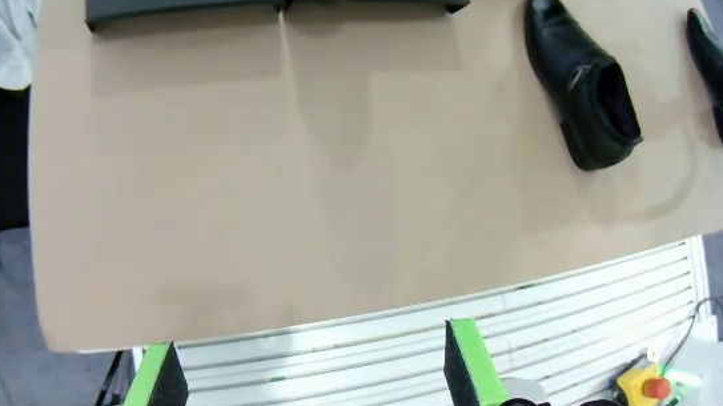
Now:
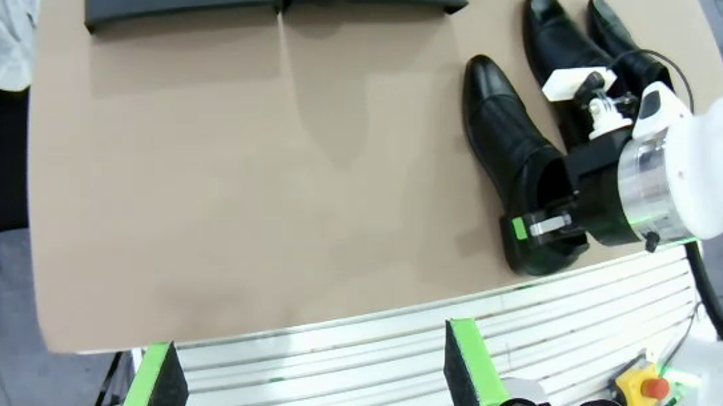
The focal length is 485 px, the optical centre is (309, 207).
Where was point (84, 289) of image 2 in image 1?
[85, 288]
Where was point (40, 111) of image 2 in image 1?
[41, 109]
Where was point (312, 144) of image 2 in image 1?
[313, 143]
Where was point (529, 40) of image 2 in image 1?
[531, 39]
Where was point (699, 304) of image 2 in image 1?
[700, 304]
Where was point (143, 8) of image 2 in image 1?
[144, 7]
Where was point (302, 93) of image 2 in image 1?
[304, 92]
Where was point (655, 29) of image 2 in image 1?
[656, 28]
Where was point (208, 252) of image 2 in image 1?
[209, 251]
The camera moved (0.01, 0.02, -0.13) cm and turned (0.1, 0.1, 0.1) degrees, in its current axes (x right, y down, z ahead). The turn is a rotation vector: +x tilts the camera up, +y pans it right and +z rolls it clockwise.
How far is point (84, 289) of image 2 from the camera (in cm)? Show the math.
Match in image 1: (85, 288)
Lens distortion: too large to triangulate
Depth ≈ 46.8 cm
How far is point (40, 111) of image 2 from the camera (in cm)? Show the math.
Match in image 1: (41, 109)
Lens distortion: too large to triangulate
Depth ≈ 49.0 cm
